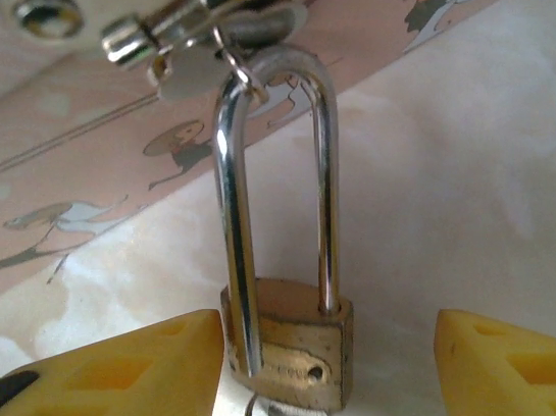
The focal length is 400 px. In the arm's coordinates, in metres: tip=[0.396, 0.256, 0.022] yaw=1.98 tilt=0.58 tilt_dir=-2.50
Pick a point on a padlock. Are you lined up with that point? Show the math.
Padlock: at (289, 329)
Going straight down, the gripper lands at: (329, 330)
Error right in the image ≈ -0.008 m
Error up in the image ≈ 0.001 m
Image right, in the arm's axes = (cos(yaw), sin(yaw)) = (cos(1.98), sin(1.98)) = (-0.398, 0.917)
Image up, in the arm's axes = (-sin(yaw), cos(yaw)) = (-0.917, -0.398)
Move = error right × image right + error up × image up = -0.008 × (-0.398, 0.917) + 0.001 × (-0.917, -0.398) = (0.002, -0.008) m
Target = tip + move = (0.396, 0.256) + (0.002, -0.008) = (0.398, 0.248) m
Length of the move = √(0.002² + (-0.008)²) = 0.008 m
Lined up (within 0.02 m)? 0.008 < 0.02, so yes
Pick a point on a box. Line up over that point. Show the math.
Box: at (94, 148)
Going straight down, the gripper lands at: (329, 330)
Error right in the image ≈ -0.039 m
Error up in the image ≈ 0.039 m
Image right, in the arm's axes = (cos(yaw), sin(yaw)) = (cos(1.98), sin(1.98)) = (-0.398, 0.917)
Image up, in the arm's axes = (-sin(yaw), cos(yaw)) = (-0.917, -0.398)
Move = error right × image right + error up × image up = -0.039 × (-0.398, 0.917) + 0.039 × (-0.917, -0.398) = (-0.020, -0.051) m
Target = tip + move = (0.396, 0.256) + (-0.020, -0.051) = (0.376, 0.205) m
Length of the move = √((-0.020)² + (-0.051)²) = 0.055 m
Lined up already (within 0.02 m)? 0.055 ≥ 0.02, so no
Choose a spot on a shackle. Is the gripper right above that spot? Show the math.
Shackle: at (278, 59)
Going straight down, the gripper lands at: (329, 330)
Error right in the image ≈ -0.002 m
Error up in the image ≈ 0.050 m
Image right, in the arm's axes = (cos(yaw), sin(yaw)) = (cos(1.98), sin(1.98)) = (-0.398, 0.917)
Image up, in the arm's axes = (-sin(yaw), cos(yaw)) = (-0.917, -0.398)
Move = error right × image right + error up × image up = -0.002 × (-0.398, 0.917) + 0.050 × (-0.917, -0.398) = (-0.045, -0.022) m
Target = tip + move = (0.396, 0.256) + (-0.045, -0.022) = (0.351, 0.234) m
Length of the move = √((-0.045)² + (-0.022)²) = 0.050 m
Lined up (within 0.02 m)? 0.050 ≥ 0.02, so no
